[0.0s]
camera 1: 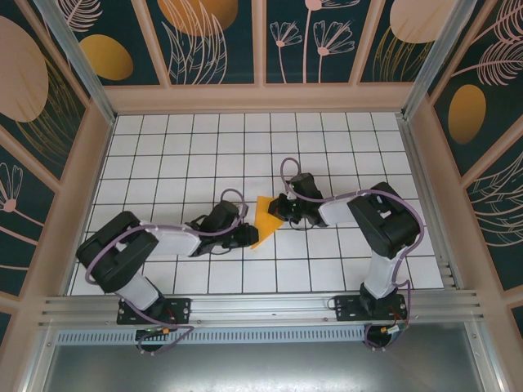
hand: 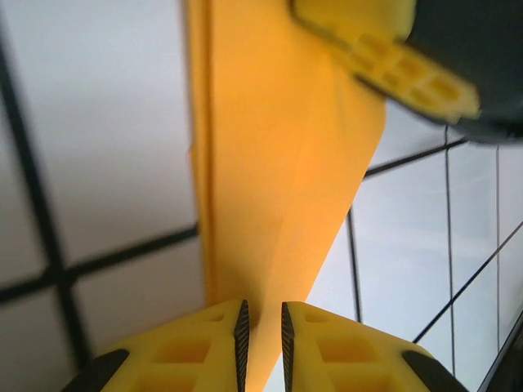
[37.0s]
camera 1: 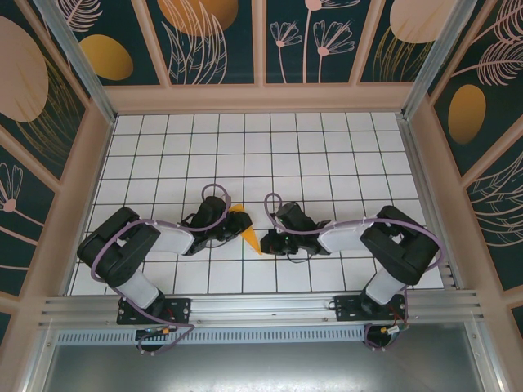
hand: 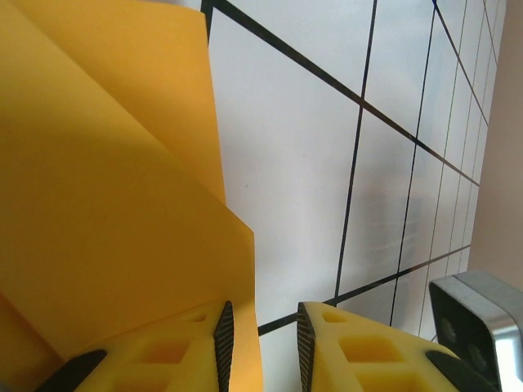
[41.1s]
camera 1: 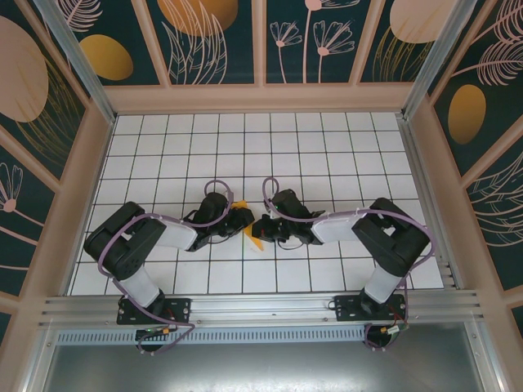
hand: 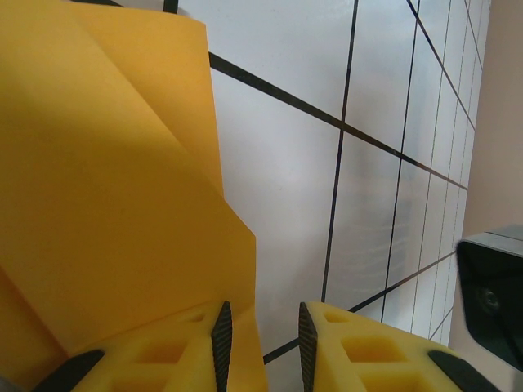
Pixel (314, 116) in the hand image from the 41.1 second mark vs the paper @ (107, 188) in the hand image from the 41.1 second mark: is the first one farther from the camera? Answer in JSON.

{"estimate": true}

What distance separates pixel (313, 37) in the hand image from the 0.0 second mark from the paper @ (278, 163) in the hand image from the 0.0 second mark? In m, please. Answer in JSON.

{"estimate_m": 0.046}

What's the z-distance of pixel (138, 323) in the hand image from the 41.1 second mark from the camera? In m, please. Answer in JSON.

{"estimate_m": 0.073}

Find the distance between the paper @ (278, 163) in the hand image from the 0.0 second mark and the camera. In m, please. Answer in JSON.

{"estimate_m": 0.103}

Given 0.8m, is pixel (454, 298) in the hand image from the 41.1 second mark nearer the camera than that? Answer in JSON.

{"estimate": true}

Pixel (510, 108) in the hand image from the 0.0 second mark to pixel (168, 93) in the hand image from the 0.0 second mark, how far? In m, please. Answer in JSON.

{"estimate_m": 0.086}

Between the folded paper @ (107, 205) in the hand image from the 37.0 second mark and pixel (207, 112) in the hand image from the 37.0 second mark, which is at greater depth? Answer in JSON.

{"estimate": "pixel (207, 112) in the hand image from the 37.0 second mark"}

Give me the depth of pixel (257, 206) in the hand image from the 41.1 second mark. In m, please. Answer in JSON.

{"estimate_m": 0.112}

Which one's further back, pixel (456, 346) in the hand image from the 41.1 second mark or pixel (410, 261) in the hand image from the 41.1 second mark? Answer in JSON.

{"estimate": "pixel (456, 346) in the hand image from the 41.1 second mark"}

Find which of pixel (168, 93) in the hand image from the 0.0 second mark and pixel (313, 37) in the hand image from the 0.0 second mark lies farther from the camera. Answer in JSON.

{"estimate": "pixel (313, 37) in the hand image from the 0.0 second mark"}

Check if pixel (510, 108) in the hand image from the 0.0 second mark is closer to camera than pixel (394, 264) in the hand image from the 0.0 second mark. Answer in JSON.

{"estimate": true}

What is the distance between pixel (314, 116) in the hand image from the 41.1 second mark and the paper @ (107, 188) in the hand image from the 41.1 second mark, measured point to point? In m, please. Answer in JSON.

{"estimate_m": 0.093}

